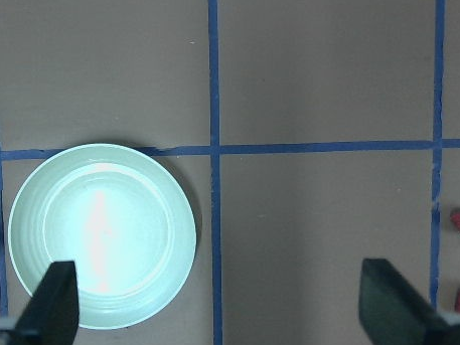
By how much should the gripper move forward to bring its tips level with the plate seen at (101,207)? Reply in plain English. Around 13.4 in to go.
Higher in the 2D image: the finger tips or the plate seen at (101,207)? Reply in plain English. In the 2D image, the plate seen at (101,207) appears higher than the finger tips.
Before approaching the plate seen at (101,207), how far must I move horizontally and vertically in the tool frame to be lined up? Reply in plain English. Go 4.3 in to the left and 3.5 in down.
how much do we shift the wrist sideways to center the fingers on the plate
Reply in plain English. Looks like 4.3 in to the left.
